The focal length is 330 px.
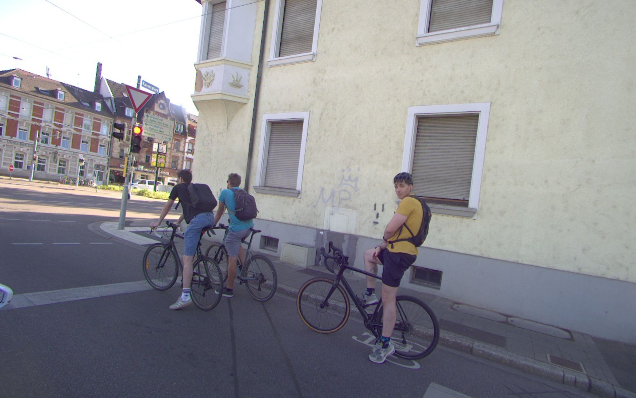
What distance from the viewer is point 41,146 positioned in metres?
46.6

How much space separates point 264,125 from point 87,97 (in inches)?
2360

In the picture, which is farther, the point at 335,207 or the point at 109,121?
the point at 109,121

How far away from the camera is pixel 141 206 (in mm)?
21010

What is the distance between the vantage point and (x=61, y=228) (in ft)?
30.0

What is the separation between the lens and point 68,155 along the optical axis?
162 feet

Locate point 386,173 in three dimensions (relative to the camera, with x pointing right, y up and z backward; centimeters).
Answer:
(143, 71, -702)

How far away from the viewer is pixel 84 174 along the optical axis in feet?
170

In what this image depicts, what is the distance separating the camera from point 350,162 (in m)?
7.46

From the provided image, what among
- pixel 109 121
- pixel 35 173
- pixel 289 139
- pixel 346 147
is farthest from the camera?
pixel 109 121

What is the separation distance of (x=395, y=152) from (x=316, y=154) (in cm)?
197

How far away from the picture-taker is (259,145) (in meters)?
8.93

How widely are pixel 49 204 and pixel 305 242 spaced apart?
540 inches

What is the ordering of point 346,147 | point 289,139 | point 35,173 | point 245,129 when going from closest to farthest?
point 346,147 < point 289,139 < point 245,129 < point 35,173

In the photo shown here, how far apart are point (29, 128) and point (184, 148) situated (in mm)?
24550

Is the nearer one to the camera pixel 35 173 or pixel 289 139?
pixel 289 139

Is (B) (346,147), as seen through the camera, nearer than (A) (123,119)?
Yes

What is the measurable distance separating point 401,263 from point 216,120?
26.4 ft

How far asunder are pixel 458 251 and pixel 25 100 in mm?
59631

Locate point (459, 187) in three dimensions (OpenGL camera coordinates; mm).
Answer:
(2750, 375, -6393)

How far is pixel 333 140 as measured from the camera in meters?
7.68

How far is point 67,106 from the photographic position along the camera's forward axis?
48323 mm

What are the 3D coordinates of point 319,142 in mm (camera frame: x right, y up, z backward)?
(8, 1517, -7914)
